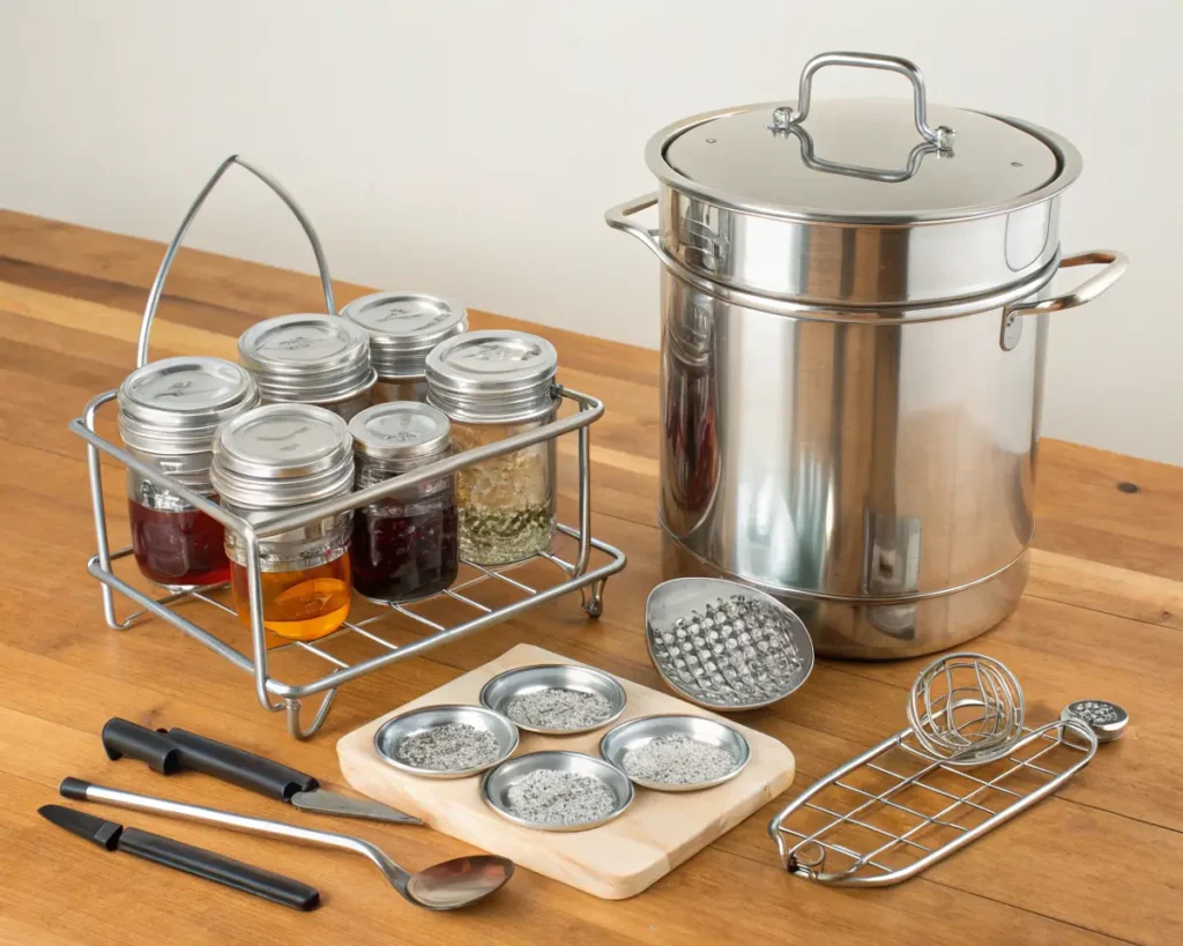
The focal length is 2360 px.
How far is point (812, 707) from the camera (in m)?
1.285
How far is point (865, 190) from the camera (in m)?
1.216
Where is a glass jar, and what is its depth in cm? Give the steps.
Position in the image: (492, 414)
Opposite edges: (488, 332), (511, 560)
Size in the image = √((511 − 488)² + (560 − 332)²) = 229 px
True size ≈ 13.0 cm
Depth = focal length × true size / size in the image = 2360 × 13.0 / 229 = 134.0 cm
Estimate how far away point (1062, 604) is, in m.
1.395
